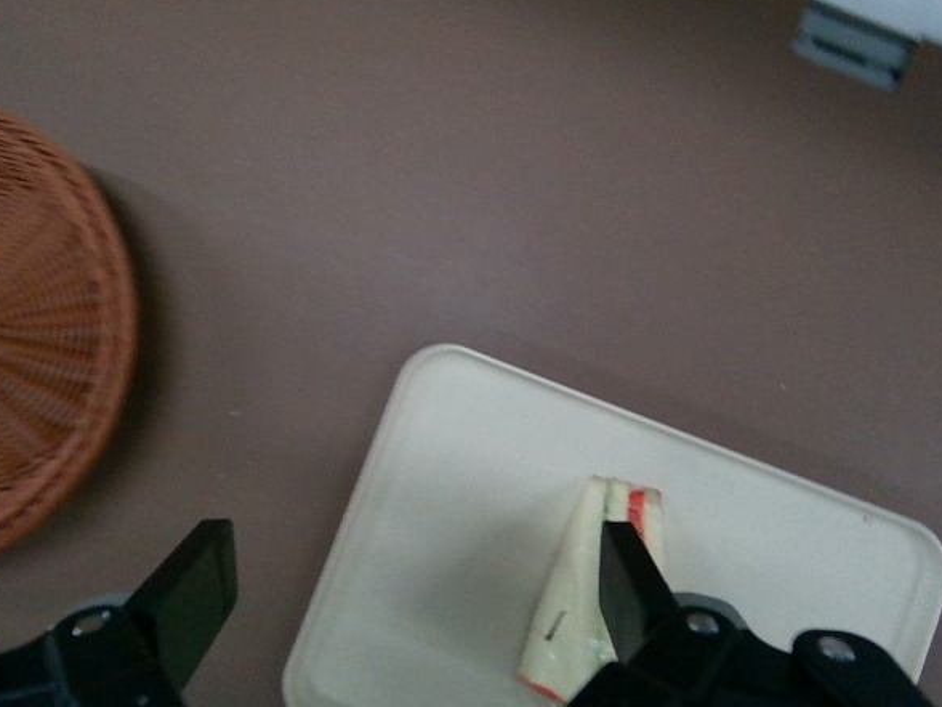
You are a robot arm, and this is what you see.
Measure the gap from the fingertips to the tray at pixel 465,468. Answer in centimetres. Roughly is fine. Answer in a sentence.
The distance from the fingertips to the tray at pixel 465,468 is 24 cm.

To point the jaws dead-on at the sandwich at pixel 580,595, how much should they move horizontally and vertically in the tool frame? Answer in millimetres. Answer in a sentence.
The in-plane displacement from the gripper axis to the sandwich at pixel 580,595 amounts to 84 mm to the right and 153 mm down.

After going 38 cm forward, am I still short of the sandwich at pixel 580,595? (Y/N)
N

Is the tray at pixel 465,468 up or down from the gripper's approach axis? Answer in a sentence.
For pointing at the tray at pixel 465,468, the required vertical shift in the end effector's frame is down.

